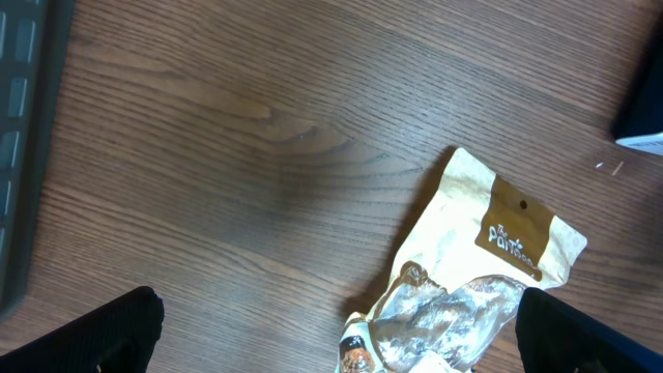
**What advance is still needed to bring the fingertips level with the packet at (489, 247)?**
approx. 14.7 cm

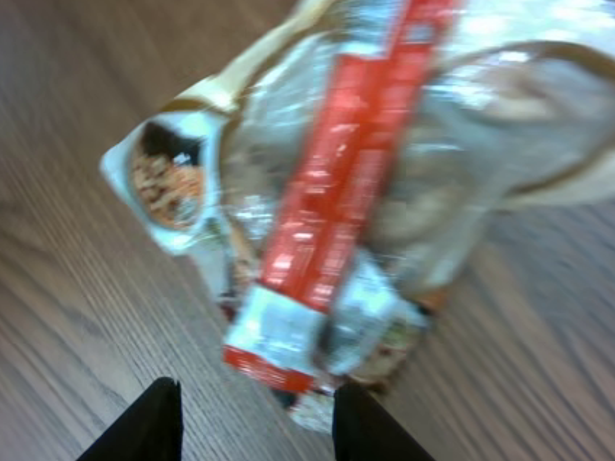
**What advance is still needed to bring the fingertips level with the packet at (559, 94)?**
approx. 7.9 cm

